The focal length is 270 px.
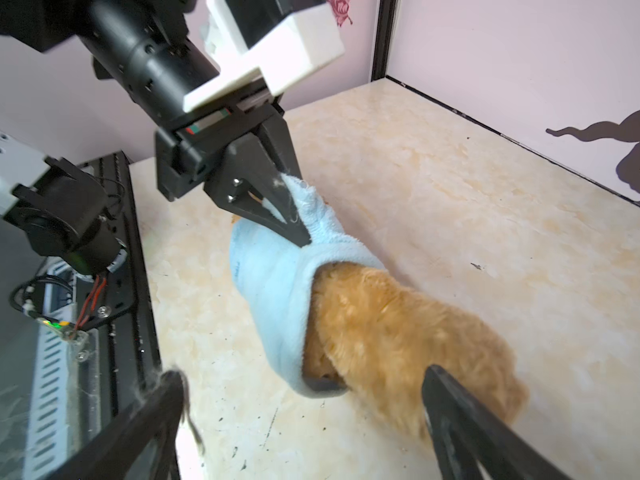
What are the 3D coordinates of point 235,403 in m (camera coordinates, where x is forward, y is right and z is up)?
(0.287, -0.092, -0.161)

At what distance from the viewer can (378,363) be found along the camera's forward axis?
13.8cm

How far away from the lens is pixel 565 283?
0.373 m

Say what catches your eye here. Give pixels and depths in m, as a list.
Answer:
- teddy bear (406, 333): 0.136 m
- light-blue shirt (273, 299): 0.186 m

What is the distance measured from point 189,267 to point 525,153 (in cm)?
63.7

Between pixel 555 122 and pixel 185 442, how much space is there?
2.450 ft

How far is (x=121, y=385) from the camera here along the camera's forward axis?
295 millimetres

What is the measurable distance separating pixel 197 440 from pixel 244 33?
325 mm

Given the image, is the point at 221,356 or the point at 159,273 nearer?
the point at 221,356

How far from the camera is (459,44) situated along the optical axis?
0.611 meters

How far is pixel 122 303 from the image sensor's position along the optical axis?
0.344 metres

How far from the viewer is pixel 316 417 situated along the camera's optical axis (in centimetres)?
28.1

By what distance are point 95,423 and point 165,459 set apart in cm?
28.8

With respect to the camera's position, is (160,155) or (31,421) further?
(31,421)

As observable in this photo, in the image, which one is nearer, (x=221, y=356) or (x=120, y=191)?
(x=221, y=356)

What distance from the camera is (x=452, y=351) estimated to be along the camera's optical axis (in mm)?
126

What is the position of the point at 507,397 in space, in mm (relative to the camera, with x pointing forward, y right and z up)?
(121, 77, -61)

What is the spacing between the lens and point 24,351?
312 mm
